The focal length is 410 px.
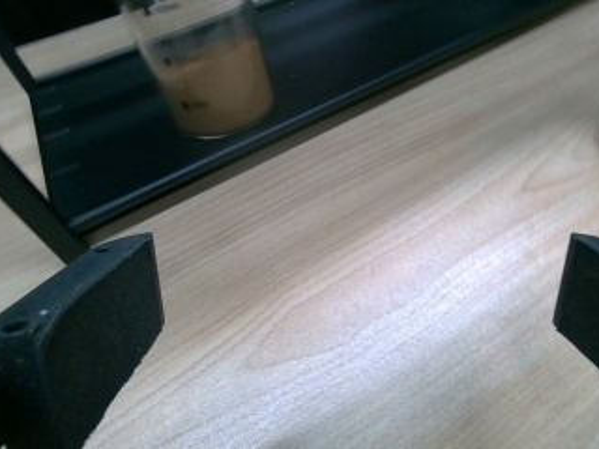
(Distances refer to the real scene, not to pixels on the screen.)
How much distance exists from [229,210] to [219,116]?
0.043 meters

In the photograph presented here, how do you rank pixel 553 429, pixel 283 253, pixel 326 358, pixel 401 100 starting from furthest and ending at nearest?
pixel 401 100, pixel 283 253, pixel 326 358, pixel 553 429

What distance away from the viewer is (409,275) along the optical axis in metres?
0.135

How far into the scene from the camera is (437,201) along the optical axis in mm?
158

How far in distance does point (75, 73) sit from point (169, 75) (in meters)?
0.140

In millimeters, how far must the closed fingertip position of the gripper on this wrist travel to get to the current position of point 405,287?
32

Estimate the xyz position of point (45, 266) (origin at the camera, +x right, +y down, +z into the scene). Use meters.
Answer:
(-0.104, 0.017, 0.169)

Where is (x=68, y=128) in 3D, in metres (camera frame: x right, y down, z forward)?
(-0.124, -0.052, 0.221)

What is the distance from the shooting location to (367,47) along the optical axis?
0.234 m

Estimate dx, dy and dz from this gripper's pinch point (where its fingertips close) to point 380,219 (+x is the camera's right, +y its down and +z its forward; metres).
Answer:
(0.017, -0.008, 0.044)

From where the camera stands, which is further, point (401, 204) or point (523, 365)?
point (401, 204)

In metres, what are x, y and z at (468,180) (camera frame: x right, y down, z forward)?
(0.070, -0.018, 0.163)

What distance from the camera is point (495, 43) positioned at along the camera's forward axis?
9.90 inches

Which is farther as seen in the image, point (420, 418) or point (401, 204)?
point (401, 204)

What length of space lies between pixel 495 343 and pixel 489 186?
0.071 meters

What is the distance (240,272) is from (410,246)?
62 millimetres

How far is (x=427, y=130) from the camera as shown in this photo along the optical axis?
19.5cm

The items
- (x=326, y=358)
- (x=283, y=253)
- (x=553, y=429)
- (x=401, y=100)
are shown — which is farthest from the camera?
(x=401, y=100)

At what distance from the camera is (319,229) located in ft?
0.519

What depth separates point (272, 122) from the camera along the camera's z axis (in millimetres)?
190

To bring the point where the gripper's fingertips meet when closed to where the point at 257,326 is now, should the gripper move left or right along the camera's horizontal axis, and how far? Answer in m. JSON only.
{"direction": "left", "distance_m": 0.028}

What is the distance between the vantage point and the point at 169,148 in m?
0.188

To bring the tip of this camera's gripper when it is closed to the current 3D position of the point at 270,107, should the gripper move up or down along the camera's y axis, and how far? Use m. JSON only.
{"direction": "up", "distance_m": 0.063}

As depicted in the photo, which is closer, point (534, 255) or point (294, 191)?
point (534, 255)

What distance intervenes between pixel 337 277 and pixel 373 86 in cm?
11.3

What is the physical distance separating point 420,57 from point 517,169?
3.56 inches

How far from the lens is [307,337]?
0.125 m
